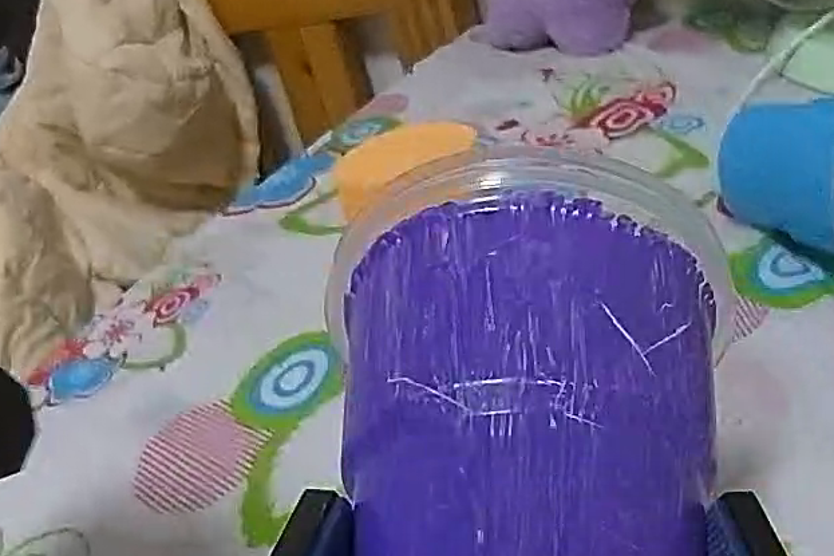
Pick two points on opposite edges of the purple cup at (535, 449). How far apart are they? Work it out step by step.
Actual size ≈ 5.4 cm
Edge pixels: (343, 449), (712, 449)
Size in pixels = 712 − 343 = 369 px
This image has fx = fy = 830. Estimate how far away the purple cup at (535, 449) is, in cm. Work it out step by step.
Depth = focal length × actual size / size in pixels = 830 × 5.4 / 369 = 12.1 cm
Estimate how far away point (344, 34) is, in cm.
75.9
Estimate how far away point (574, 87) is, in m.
0.53
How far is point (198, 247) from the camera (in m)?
0.44
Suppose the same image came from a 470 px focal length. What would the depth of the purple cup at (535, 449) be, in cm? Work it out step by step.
Depth = focal length × actual size / size in pixels = 470 × 5.4 / 369 = 6.9 cm
